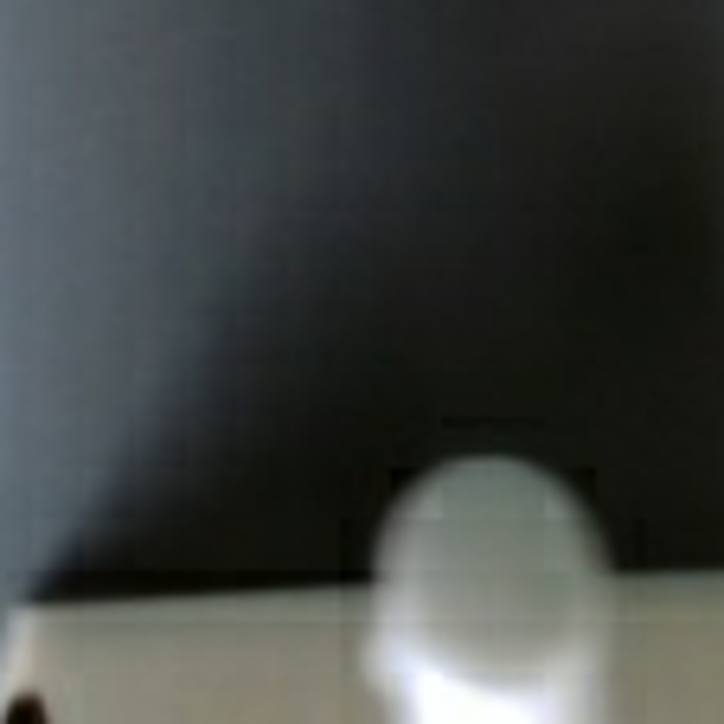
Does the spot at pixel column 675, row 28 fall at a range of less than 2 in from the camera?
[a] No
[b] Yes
a
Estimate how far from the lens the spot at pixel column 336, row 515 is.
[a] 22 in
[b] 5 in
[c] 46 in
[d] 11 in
b
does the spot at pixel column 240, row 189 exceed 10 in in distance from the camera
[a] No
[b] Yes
a
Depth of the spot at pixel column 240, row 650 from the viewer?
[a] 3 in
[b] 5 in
b
